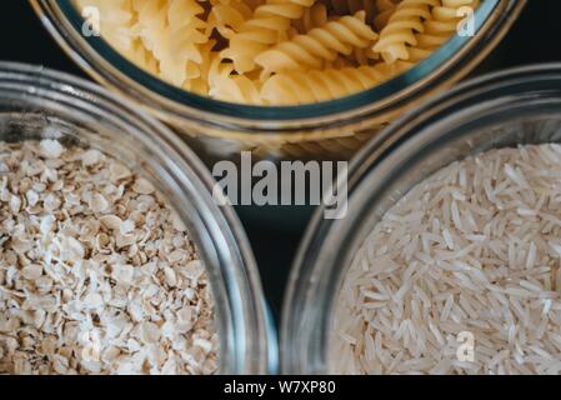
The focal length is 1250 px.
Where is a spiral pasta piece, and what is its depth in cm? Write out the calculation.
Location: (326, 83)
Opposite edges: (261, 94), (410, 66)
Span in the image = √((410 - 261)² + (94 - 66)²) = 152 px
True span ≈ 3.9 cm
Distance from the camera = focal length · true span / span in the image = 1250 · 3.9 / 152 = 32.1 cm
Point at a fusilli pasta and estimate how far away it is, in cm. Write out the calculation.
Location: (319, 45)
Opposite edges: (260, 65), (370, 28)
Span in the image = √((370 - 260)² + (65 - 28)²) = 116 px
True span ≈ 3.0 cm
Distance from the camera = focal length · true span / span in the image = 1250 · 3.0 / 116 = 32.3 cm
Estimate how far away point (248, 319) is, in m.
0.326
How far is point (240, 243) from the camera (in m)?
0.330
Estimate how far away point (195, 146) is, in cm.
34.4
